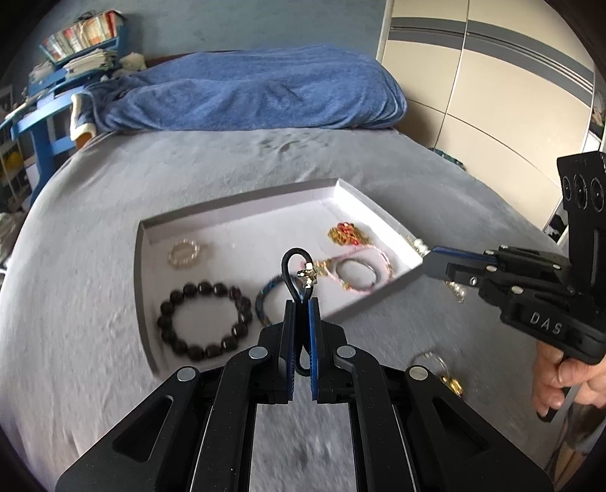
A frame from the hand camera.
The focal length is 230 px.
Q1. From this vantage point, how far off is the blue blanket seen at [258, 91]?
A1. roughly 68.0cm

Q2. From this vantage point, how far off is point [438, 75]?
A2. roughly 100.9cm

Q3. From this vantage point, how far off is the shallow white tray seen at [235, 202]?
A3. roughly 28.1cm

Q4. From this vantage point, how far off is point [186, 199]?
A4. roughly 32.5cm

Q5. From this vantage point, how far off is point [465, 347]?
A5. roughly 18.9cm

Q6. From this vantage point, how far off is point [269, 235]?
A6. roughly 28.0cm

